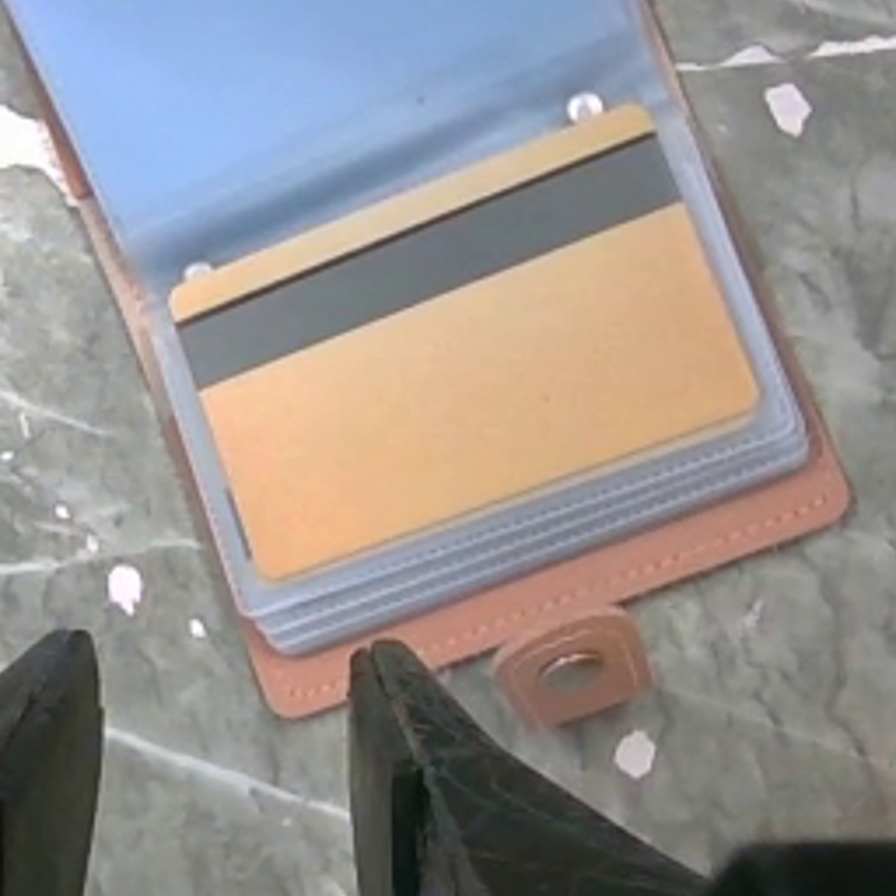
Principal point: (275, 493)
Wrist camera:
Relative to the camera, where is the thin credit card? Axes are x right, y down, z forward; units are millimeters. (38, -27, 224)
